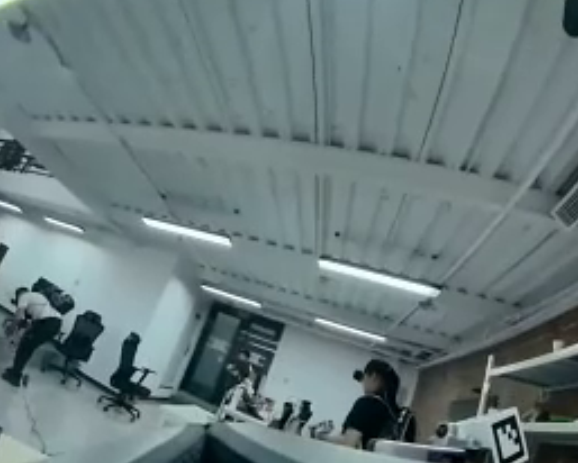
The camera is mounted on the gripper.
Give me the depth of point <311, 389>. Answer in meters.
Roughly 4.70 metres
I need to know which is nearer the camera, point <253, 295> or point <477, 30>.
Point <477, 30>
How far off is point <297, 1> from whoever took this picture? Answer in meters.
Roughly 1.59 metres
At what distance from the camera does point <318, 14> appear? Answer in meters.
Roughly 1.64 metres
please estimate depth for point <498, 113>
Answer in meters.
Roughly 1.86 metres
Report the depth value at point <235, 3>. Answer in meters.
Roughly 1.66 metres
